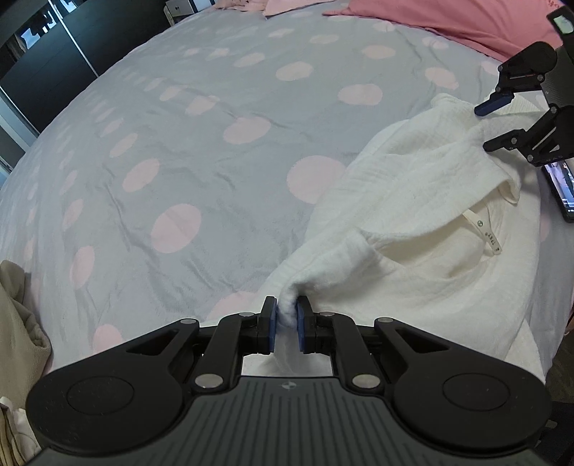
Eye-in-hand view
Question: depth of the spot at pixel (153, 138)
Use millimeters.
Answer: About 400 millimeters

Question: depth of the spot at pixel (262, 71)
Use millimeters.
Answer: About 432 millimeters

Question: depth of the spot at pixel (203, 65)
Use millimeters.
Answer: About 514 millimeters

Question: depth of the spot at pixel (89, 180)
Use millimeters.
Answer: About 401 millimeters

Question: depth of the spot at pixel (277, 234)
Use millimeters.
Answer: About 263 millimeters

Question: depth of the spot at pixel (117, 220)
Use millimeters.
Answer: About 327 millimeters

